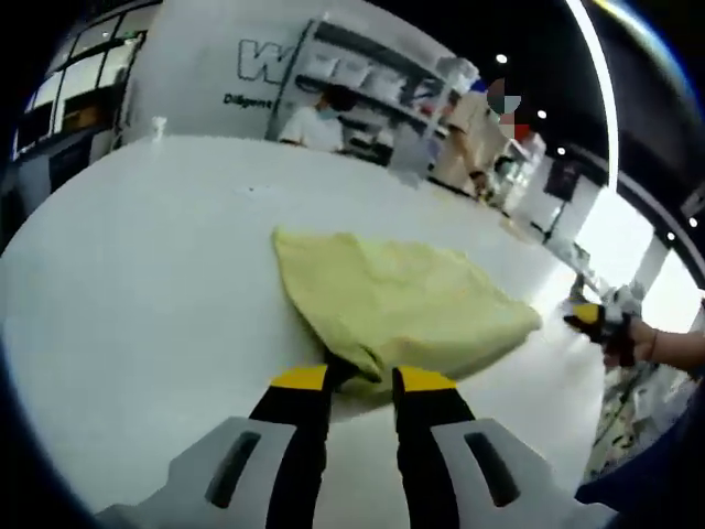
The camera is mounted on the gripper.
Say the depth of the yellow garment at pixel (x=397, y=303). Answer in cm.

23.2 cm.

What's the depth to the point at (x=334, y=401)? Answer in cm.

13.4 cm.

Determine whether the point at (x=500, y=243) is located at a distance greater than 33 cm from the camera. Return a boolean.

True

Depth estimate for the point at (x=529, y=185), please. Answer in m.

3.749 m.

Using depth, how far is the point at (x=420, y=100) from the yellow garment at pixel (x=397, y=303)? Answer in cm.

319.5 cm.

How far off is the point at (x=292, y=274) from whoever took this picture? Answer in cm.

21.7 cm.

